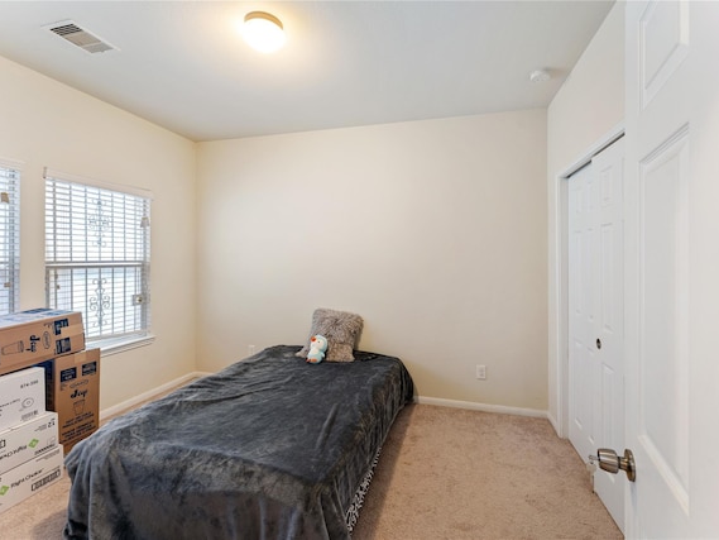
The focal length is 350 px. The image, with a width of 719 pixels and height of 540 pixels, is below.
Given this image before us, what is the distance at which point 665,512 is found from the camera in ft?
1.97

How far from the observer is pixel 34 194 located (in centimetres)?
259

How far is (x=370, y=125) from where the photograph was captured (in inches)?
135

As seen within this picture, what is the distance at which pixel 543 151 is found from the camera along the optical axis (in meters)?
3.00

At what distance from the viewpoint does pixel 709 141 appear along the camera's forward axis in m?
0.48

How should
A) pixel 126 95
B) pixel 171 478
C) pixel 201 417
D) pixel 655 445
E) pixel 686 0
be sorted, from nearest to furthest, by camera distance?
pixel 686 0 → pixel 655 445 → pixel 171 478 → pixel 201 417 → pixel 126 95

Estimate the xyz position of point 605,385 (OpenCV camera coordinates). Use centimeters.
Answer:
(139, 65, 197)

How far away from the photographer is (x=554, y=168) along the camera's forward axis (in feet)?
9.16

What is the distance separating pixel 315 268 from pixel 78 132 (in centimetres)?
224

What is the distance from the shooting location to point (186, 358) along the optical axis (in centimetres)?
396

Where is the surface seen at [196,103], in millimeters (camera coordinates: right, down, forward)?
(-1367, -1403, 2981)

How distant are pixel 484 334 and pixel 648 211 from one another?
2647 mm

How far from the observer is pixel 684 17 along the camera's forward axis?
1.86 ft

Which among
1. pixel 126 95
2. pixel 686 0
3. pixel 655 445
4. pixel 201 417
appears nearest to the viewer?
pixel 686 0

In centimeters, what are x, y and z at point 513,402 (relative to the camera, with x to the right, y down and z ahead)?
(137, 117, 310)

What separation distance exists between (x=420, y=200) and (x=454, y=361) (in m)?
1.53

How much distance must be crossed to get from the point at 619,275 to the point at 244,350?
348 cm

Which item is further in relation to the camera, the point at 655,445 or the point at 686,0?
the point at 655,445

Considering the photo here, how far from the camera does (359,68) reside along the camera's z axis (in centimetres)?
243

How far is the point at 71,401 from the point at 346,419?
1909 mm

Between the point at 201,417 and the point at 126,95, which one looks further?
the point at 126,95

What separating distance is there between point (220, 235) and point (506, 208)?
2.98 m
